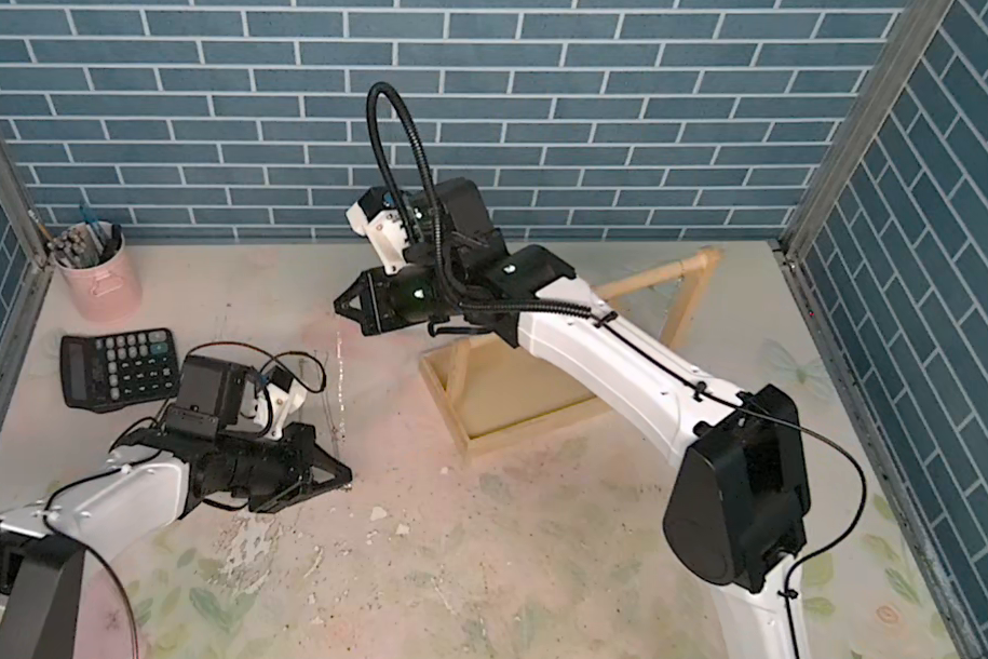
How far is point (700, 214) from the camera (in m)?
1.232
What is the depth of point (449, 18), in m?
0.979
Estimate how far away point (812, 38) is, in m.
1.009
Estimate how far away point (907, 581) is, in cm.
90.5
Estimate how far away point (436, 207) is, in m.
0.703
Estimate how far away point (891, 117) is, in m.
1.053
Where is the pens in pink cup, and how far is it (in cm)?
(93, 241), 108.8 cm
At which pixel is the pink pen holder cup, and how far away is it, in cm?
(108, 291), 107.1 cm
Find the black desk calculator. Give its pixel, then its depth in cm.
(102, 371), 105.1 cm
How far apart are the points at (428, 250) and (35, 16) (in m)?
0.610
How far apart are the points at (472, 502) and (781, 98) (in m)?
0.684
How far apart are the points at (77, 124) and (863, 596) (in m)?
1.144
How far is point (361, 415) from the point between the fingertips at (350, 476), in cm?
17.3
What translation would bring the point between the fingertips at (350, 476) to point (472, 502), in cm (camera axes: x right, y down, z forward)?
14.4, 4.9, 8.7
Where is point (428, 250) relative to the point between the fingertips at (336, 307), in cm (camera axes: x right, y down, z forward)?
9.5, -5.2, -14.6
